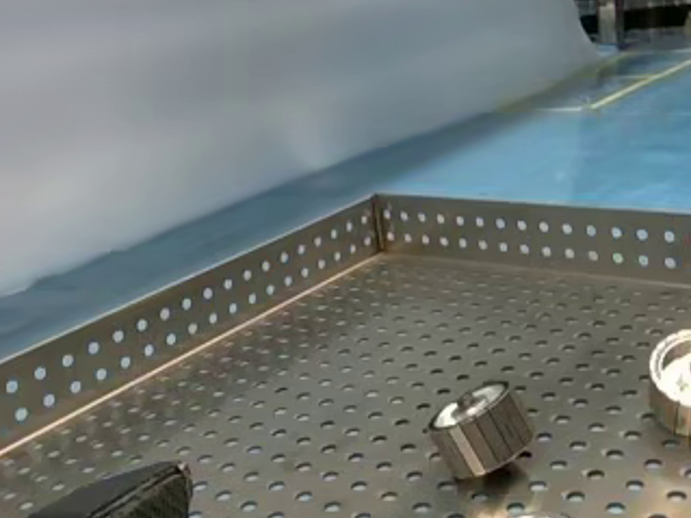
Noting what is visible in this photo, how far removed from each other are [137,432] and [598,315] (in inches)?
9.13

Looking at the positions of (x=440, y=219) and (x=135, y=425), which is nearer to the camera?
(x=135, y=425)

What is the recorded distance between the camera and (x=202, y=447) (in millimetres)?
361

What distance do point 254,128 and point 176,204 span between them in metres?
0.113

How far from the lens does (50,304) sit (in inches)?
24.44

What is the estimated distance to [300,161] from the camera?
2.916 feet

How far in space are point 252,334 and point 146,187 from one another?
31.8 cm

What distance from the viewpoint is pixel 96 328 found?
44.3 centimetres

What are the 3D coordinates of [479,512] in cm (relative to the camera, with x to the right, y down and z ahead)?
(4.7, 8.9, 28.9)

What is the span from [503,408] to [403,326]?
144 mm

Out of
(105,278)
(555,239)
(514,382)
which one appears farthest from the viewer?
(105,278)

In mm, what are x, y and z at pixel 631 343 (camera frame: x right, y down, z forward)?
(134, 40, 391)

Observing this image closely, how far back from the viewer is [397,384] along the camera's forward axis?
388mm

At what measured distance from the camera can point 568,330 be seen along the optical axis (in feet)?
1.357

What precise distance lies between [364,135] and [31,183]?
0.397 metres

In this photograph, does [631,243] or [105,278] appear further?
[105,278]

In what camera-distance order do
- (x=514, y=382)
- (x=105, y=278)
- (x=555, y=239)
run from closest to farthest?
(x=514, y=382)
(x=555, y=239)
(x=105, y=278)

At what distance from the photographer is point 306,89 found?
87.6cm

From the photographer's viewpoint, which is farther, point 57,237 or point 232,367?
point 57,237

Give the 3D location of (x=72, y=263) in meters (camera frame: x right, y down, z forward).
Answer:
(-0.222, 0.005, 0.709)

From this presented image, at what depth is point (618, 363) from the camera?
14.72 inches

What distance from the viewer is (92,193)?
70.9 centimetres

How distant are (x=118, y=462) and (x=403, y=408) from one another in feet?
0.411
